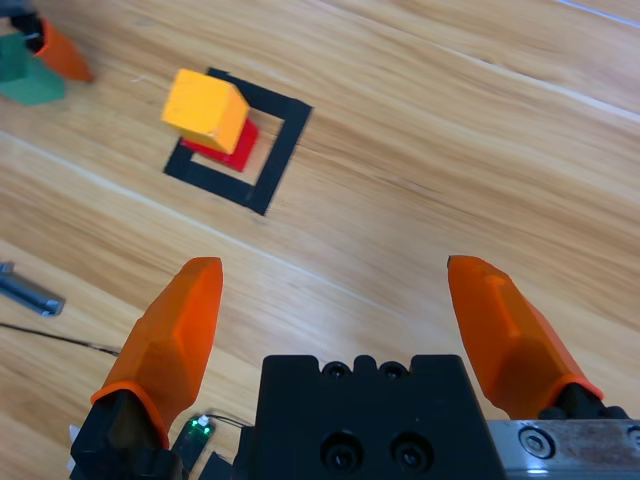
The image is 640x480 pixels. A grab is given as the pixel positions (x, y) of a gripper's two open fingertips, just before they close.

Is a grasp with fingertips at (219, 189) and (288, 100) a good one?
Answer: No

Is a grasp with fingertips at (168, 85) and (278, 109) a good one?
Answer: Yes

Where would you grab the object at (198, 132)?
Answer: [[195, 67], [235, 173]]

